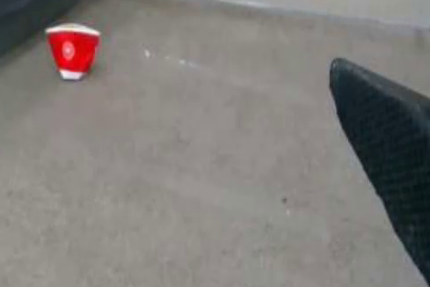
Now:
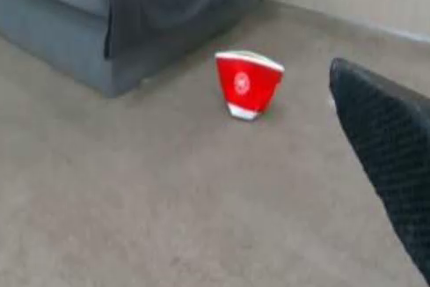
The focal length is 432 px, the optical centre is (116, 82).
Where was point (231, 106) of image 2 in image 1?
[62, 71]
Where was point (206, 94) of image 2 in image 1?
[44, 66]
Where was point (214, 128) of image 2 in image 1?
[48, 91]
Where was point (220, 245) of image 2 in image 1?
[46, 174]
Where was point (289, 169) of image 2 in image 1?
[105, 110]
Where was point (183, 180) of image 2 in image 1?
[20, 134]
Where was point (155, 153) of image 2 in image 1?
out of view
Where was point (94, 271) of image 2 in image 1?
out of view
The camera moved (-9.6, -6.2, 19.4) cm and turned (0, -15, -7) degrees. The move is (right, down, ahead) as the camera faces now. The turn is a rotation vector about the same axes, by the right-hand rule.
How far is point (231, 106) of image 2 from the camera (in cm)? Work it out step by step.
In image 1: (62, 71)
Lens distortion: small, but non-square pixels can throw off triangulation
Estimated depth ≈ 98.7 cm
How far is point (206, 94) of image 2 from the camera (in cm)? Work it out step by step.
In image 1: (44, 66)
Lens distortion: small
Corrected for the turn = (44, 66) rotated by (0, 15, 7) degrees = (160, 64)
Disparity in x = 160 − 206 = -46 px
Pixels from centre = 160 − 116 = 44 px
Depth = (focal length × move right − pixels from centre × move ahead) / disparity = (432 × (-9.6) − 44 × 19.4) / (-46) = (-4147.2 − 853.6) / (-46) = -5000.8 / (-46) = 108.7 cm
